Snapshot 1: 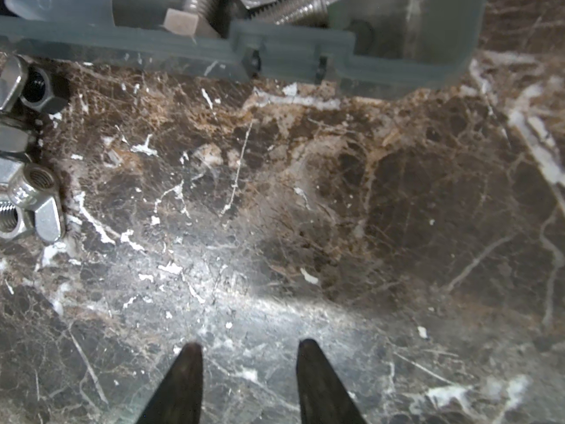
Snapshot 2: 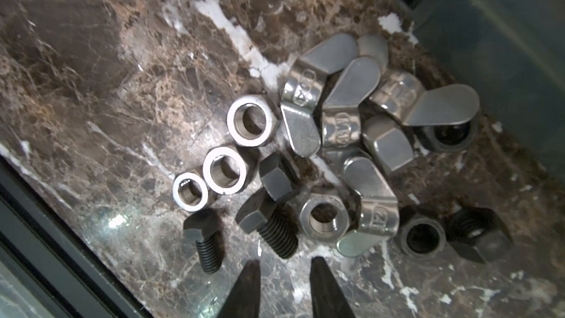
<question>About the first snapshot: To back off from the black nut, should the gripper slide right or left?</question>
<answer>right</answer>
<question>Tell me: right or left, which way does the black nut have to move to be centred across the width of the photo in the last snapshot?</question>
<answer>left</answer>
